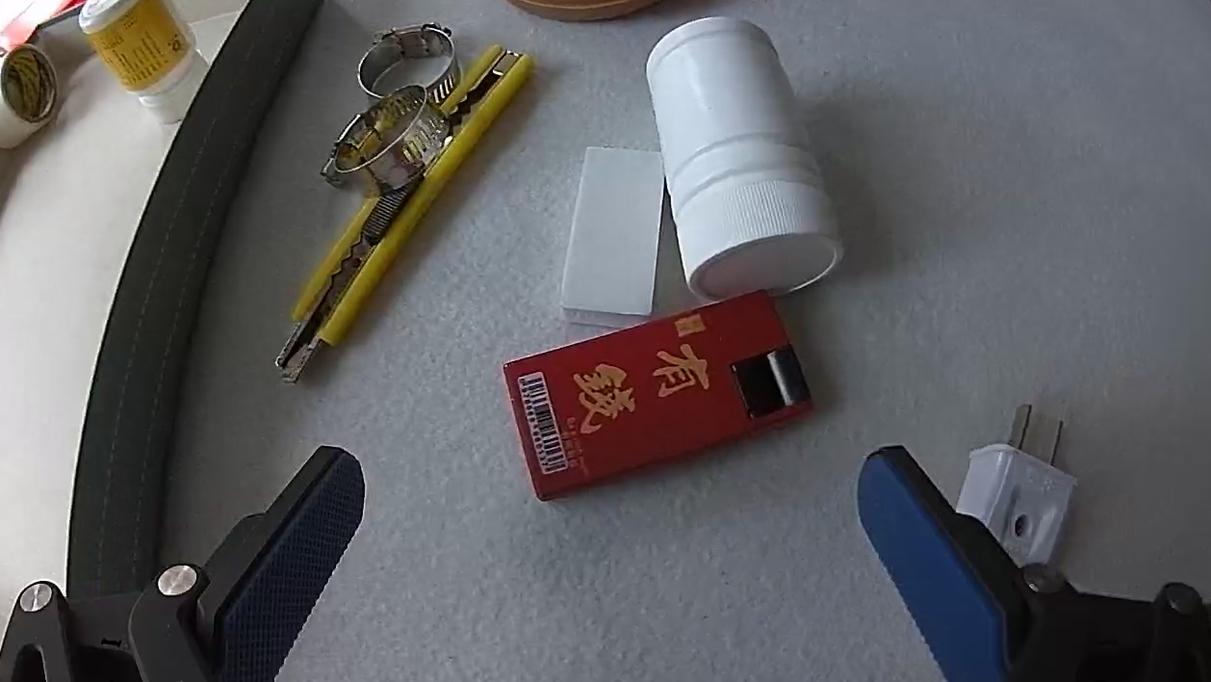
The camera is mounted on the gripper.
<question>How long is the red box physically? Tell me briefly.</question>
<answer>My estimate is 6.8 centimetres.</answer>
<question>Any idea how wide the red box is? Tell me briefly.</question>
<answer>Just about 3.3 centimetres.</answer>
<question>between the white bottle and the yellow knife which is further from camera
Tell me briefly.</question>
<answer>My answer is the yellow knife.</answer>
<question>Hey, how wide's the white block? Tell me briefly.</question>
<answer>roughly 2.4 centimetres</answer>
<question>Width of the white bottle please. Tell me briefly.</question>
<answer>3.6 centimetres, roughly.</answer>
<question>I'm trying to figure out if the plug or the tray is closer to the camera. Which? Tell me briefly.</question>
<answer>Pretty sure it's the plug.</answer>
